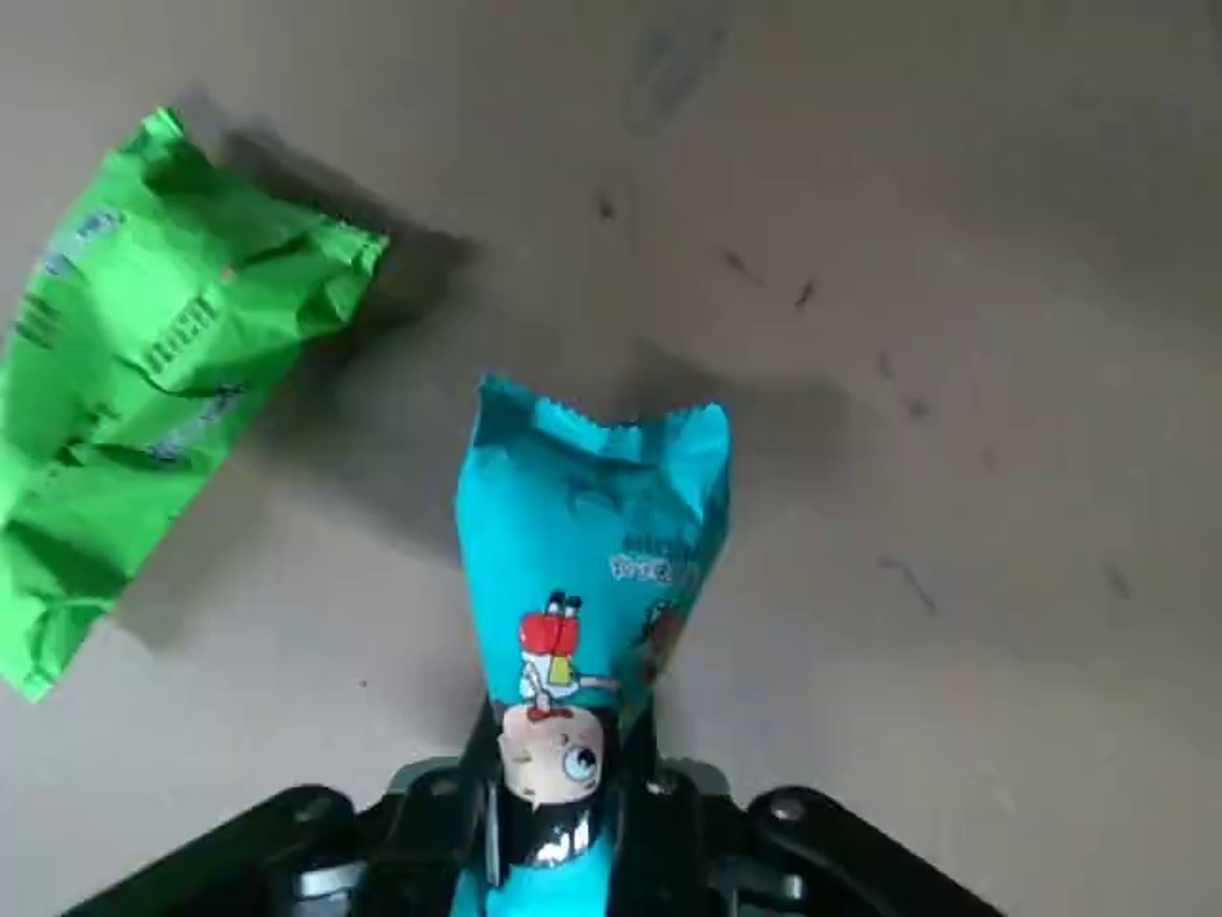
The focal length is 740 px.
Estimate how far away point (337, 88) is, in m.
0.179
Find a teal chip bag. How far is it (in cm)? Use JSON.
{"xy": [587, 575], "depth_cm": 11.7}
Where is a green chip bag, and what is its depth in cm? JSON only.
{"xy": [151, 381], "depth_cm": 14.4}
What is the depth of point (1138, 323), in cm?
20.1
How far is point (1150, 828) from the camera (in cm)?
20.2
